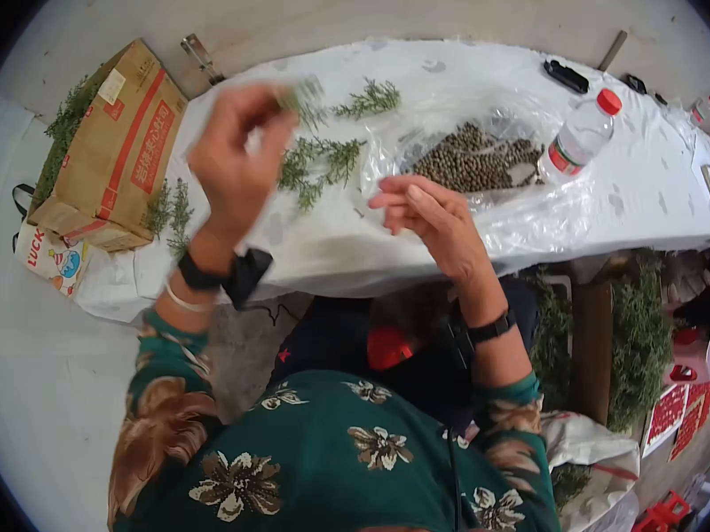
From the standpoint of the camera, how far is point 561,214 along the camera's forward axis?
345mm

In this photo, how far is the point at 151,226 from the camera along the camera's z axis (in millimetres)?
450

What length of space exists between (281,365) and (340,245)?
0.313 metres

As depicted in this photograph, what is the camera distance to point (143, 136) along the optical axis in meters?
0.392

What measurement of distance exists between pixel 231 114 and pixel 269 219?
0.936 ft

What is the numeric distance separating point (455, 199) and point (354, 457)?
26.4cm

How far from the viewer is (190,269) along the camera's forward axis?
228mm

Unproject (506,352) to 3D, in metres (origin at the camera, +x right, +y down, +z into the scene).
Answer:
(0.186, 0.106, 0.285)

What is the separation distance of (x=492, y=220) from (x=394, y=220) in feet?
0.547

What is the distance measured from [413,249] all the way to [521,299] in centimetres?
19.0

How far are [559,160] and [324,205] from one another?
0.365 m

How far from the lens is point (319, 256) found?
15.52 inches

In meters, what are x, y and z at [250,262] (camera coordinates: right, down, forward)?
(-0.107, -0.004, 0.264)

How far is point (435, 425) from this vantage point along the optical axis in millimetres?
276

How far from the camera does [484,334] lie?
0.946ft

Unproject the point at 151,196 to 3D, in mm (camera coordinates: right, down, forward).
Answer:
(-430, -149, 443)

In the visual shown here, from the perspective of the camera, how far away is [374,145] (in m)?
0.382

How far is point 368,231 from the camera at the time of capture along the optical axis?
15.26 inches
